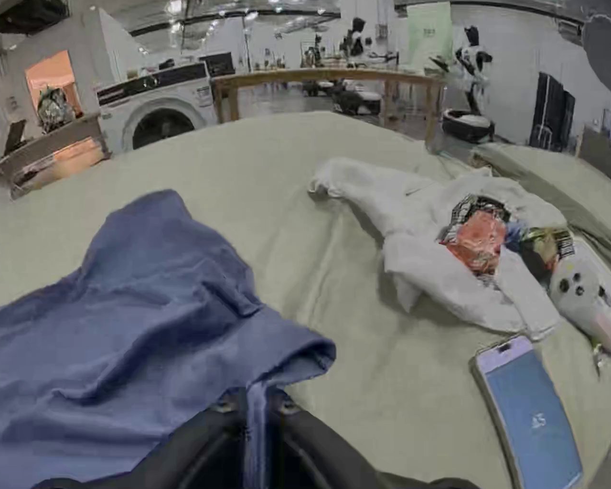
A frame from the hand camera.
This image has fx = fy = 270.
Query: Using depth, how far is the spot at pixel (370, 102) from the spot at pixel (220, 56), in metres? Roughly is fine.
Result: 5.18 m.
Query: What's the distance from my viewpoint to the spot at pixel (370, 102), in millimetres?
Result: 3825 mm.
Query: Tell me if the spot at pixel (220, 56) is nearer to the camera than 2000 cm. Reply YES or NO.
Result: YES.
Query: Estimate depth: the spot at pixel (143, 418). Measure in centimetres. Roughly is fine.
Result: 11 cm.
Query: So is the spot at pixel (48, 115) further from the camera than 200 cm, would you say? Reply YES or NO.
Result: NO.
